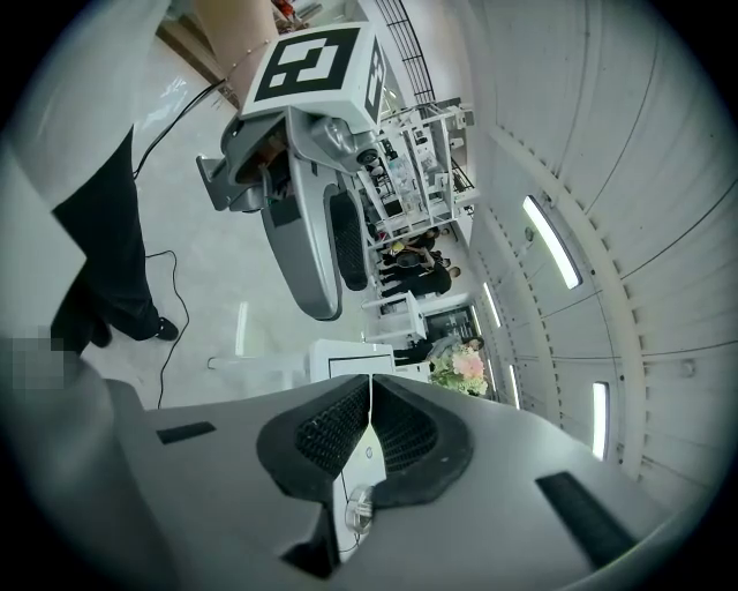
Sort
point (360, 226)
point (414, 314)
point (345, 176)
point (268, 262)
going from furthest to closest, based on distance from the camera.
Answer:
point (414, 314), point (268, 262), point (360, 226), point (345, 176)

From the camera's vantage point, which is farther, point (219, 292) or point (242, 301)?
point (242, 301)

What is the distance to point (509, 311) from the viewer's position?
389.1 centimetres

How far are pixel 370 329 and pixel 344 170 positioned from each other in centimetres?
273.5

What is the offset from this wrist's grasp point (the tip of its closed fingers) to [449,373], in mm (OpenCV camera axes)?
(212, 166, 305)

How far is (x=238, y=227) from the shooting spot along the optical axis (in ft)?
3.306

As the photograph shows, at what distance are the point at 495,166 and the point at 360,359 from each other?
12.694 ft

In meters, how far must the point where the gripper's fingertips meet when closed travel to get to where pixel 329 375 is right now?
0.350

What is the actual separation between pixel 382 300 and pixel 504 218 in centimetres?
303.6

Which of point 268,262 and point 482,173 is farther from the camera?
point 482,173

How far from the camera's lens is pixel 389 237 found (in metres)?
3.756

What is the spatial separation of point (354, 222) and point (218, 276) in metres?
1.099

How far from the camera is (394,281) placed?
3.888 metres

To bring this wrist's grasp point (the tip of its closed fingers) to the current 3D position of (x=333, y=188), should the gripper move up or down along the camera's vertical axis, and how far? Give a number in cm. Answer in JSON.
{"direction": "up", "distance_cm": 12.0}

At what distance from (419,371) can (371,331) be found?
1209 millimetres

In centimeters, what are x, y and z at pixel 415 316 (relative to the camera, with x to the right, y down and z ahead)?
(61.6, 37.0, 236.7)

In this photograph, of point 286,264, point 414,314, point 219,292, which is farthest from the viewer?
point 414,314

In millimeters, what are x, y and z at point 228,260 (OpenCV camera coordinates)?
(-895, -189, 905)

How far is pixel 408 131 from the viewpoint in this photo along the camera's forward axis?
182.0 cm

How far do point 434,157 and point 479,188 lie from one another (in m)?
1.488

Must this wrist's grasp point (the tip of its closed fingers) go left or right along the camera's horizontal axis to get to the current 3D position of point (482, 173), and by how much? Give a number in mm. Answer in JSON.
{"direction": "right", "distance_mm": 2282}

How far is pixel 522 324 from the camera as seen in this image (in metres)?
3.224

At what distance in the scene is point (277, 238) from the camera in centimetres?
8.7

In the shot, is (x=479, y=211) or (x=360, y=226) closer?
(x=360, y=226)

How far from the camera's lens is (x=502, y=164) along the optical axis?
2161 millimetres

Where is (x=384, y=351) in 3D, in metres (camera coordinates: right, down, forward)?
(0.062, 0.290, 0.796)

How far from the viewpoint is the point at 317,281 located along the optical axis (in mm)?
94
